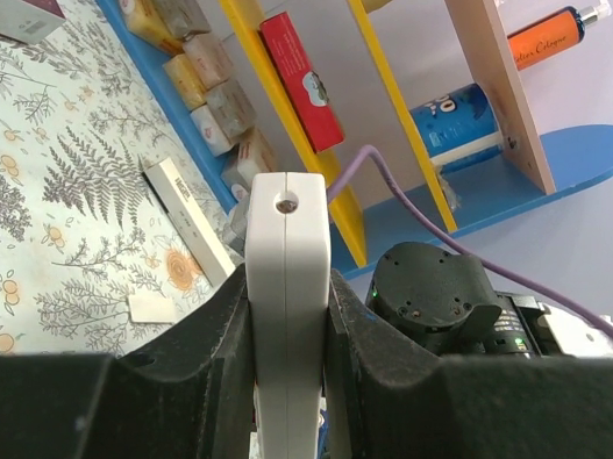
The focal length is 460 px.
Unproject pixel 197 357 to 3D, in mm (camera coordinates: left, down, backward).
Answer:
(18, 22, -76)

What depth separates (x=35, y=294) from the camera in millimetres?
297

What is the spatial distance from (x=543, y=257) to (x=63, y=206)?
705 millimetres

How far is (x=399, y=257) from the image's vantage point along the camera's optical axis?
0.862ft

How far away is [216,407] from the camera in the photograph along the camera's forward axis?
0.224ft

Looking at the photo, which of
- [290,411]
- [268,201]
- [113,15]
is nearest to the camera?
[268,201]

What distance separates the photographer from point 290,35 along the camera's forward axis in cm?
58.3

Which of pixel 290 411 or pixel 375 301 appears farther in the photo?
pixel 375 301

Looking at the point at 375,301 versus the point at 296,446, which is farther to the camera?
the point at 375,301

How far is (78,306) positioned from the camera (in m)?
0.328

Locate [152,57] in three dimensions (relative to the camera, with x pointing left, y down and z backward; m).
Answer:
(0.199, -0.223, -0.580)

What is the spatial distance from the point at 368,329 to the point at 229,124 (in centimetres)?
56.7

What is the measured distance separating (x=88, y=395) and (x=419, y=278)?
0.771 ft

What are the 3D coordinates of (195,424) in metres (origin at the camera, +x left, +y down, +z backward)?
(0.014, 0.024, -0.056)

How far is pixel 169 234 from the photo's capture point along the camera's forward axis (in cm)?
48.0

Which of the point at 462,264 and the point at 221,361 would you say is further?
the point at 462,264

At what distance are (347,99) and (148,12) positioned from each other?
1.262 feet

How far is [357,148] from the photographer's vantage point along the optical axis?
83.0cm

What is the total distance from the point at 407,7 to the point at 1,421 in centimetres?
90.6

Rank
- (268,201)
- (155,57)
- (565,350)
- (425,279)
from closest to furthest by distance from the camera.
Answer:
1. (268,201)
2. (425,279)
3. (565,350)
4. (155,57)

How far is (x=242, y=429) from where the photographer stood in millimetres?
103

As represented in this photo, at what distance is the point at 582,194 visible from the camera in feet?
2.397

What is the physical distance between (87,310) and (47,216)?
0.076 m
